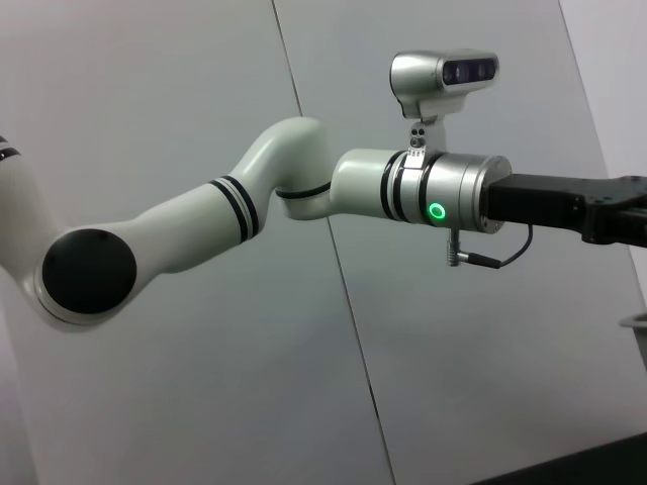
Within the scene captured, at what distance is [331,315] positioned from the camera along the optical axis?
2.476 ft

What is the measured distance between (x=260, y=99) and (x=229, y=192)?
0.310 m

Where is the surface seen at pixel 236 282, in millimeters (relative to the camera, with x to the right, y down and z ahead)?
(-114, 45, 741)

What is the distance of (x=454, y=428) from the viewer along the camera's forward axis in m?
0.761

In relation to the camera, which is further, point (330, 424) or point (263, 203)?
point (330, 424)

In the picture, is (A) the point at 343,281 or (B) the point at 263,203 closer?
(B) the point at 263,203

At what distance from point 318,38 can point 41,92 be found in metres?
0.345

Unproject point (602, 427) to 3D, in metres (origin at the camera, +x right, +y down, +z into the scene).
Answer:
(0.347, 0.234, 0.789)

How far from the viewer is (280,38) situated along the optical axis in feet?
2.597

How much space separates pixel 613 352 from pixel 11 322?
736 mm

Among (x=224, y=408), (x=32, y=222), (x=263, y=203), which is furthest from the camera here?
(x=224, y=408)

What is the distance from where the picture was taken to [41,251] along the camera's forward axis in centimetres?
42.5

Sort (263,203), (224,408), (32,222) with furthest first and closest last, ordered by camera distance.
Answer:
1. (224,408)
2. (263,203)
3. (32,222)

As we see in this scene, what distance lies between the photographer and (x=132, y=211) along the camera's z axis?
0.732m

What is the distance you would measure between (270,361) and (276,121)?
29.9 centimetres

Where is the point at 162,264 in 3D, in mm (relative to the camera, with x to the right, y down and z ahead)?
(-126, 14, 461)

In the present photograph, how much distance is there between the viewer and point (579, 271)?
0.812m

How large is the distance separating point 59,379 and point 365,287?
37.0 centimetres

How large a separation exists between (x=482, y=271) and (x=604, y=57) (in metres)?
0.309

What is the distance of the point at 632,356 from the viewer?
80.6 centimetres

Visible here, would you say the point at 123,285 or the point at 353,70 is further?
the point at 353,70

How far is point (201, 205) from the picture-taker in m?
0.484

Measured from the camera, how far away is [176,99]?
758 mm
